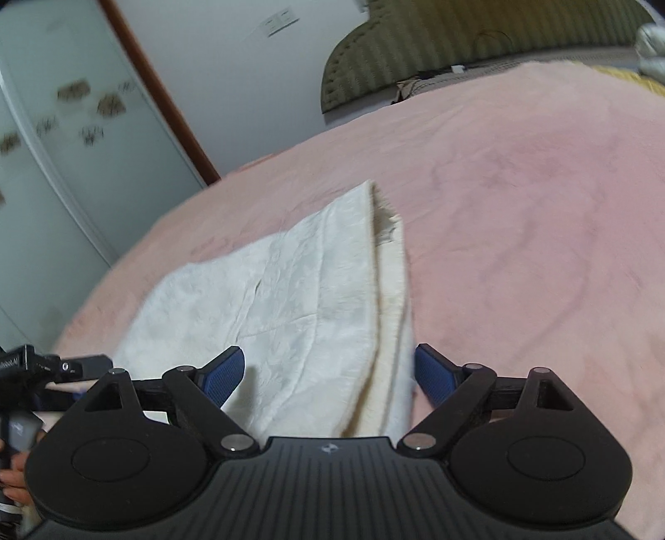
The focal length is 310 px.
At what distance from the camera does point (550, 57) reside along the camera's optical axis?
823 millimetres

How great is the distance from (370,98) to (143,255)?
117.5 centimetres

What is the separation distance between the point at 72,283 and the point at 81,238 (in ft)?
0.59

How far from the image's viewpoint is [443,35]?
3.165 ft

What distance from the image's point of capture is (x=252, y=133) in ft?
4.77

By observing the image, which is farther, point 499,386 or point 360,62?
point 360,62

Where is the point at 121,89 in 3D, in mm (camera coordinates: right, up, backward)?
(-1092, 998, -1114)

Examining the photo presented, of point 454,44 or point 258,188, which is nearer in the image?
point 258,188

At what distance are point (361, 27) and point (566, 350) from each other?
1.47 metres

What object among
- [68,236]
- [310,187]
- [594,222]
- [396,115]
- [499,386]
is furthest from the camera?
[68,236]

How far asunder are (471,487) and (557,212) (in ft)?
0.64

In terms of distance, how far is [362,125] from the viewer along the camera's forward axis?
583 mm

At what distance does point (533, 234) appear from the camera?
0.523ft

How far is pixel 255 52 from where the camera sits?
1.18 m

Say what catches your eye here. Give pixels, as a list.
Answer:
- pale wardrobe door (54, 145)

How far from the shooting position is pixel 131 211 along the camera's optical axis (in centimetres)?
112.1

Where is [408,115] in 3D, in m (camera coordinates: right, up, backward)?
(0.142, 0.302, -0.500)

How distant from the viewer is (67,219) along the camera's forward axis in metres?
0.83
